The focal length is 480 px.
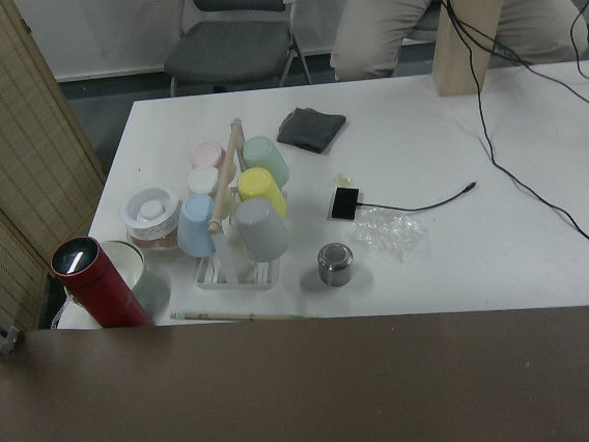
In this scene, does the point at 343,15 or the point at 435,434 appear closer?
the point at 435,434

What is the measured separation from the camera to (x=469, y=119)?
3.400 feet

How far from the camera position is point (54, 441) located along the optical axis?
0.57 m

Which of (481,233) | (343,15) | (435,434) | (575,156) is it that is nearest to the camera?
(435,434)

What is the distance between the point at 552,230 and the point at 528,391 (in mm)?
362

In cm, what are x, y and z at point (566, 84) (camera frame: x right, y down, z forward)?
(60.5, -30.3, 108.4)

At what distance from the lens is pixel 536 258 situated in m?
0.80

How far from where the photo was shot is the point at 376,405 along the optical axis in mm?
566

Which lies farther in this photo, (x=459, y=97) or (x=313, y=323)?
(x=459, y=97)

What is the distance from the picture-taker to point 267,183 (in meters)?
0.75

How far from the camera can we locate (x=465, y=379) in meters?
0.58

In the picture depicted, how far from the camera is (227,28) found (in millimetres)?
2170

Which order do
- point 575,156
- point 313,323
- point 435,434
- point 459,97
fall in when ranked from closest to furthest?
point 435,434
point 313,323
point 575,156
point 459,97

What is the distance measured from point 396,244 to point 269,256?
0.24 meters

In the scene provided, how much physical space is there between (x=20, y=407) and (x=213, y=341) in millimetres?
253

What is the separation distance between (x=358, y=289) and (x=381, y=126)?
42.0cm

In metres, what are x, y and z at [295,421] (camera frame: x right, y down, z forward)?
(0.001, 0.233, 0.562)

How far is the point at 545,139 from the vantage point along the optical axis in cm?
97.5

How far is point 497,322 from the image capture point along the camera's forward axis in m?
0.62

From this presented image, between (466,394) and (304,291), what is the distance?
0.31 meters

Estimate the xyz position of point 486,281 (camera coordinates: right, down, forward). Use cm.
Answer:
(30.5, 9.6, 77.6)

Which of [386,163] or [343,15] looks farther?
[343,15]

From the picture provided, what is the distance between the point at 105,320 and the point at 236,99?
0.68 m
